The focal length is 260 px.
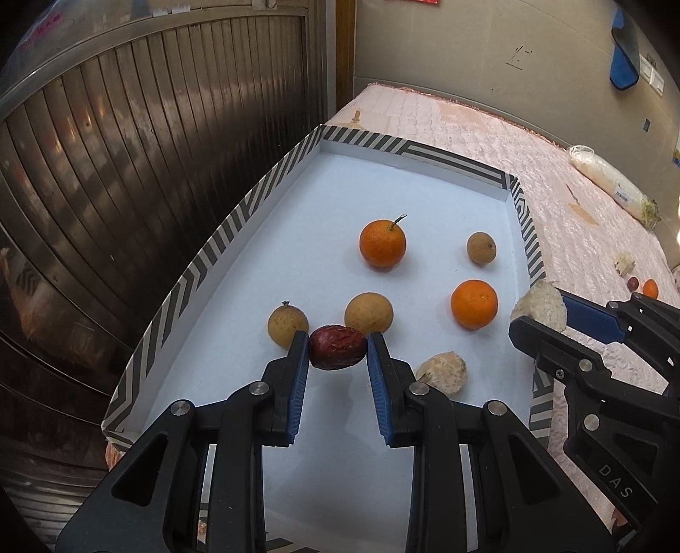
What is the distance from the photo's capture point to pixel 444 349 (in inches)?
5.88

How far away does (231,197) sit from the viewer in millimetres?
406

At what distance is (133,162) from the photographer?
20.0 cm

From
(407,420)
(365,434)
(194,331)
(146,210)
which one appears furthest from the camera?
(146,210)

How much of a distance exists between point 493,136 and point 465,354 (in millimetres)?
432

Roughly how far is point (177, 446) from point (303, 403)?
0.292 ft

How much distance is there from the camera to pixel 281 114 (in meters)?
0.46

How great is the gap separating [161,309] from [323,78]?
27.53 inches

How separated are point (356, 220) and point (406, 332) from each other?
101mm

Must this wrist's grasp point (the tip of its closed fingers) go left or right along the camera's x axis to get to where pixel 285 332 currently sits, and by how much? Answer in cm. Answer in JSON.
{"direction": "left", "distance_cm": 2.6}

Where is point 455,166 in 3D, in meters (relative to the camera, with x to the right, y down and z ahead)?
(0.124, -0.116, 0.235)

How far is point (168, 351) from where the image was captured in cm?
13.2

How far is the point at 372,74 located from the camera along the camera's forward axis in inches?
23.62

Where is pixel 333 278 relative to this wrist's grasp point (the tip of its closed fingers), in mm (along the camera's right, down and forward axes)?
(-1, -35, 48)

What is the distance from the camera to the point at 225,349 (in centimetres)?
14.7

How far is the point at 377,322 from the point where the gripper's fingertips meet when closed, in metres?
0.03

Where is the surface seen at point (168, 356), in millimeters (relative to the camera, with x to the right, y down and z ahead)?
(-103, 48, 133)

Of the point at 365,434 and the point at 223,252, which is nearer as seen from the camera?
the point at 365,434

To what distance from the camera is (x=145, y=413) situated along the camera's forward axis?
0.11 meters

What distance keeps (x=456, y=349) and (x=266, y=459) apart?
0.13 meters

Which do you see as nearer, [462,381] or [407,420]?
[407,420]

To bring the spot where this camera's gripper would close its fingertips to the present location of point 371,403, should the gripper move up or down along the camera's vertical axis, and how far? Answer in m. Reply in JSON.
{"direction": "down", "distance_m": 0.034}

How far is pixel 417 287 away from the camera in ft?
0.57

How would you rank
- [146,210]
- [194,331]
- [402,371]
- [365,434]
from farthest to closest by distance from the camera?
[146,210] → [194,331] → [365,434] → [402,371]

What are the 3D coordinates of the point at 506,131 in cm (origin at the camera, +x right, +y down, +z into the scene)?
(35.8, -30.9, 40.0)

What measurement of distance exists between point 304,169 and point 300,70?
411mm

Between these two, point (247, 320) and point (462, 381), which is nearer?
point (462, 381)
